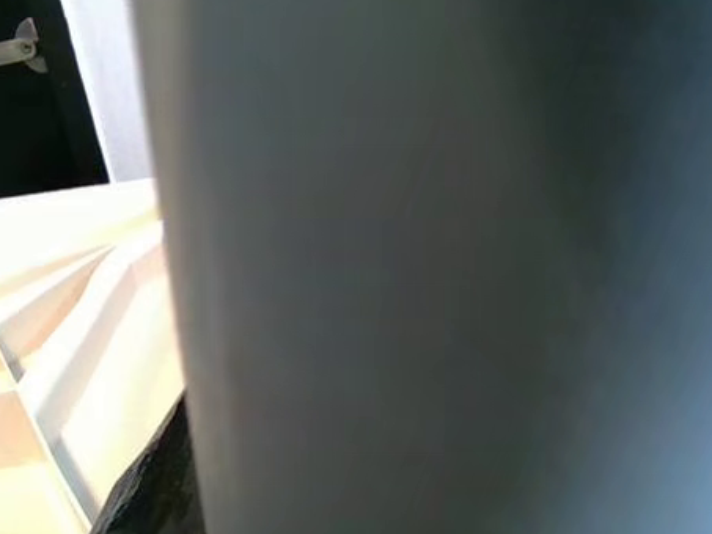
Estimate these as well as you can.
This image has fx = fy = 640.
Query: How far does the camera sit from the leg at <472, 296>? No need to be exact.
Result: 5 centimeters, roughly.
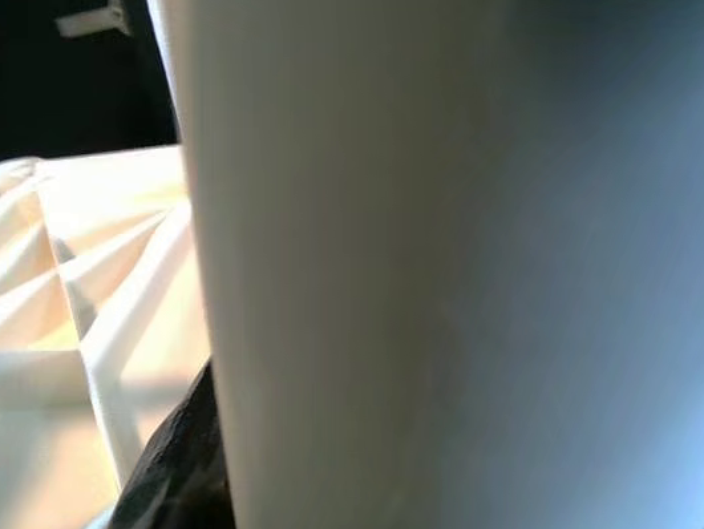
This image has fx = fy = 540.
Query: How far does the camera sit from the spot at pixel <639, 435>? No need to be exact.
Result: 4 centimeters, roughly.
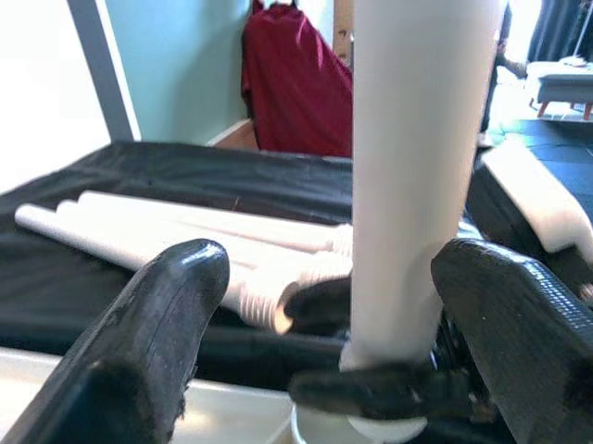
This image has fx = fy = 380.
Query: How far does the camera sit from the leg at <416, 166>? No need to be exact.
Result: 10 centimeters, roughly.
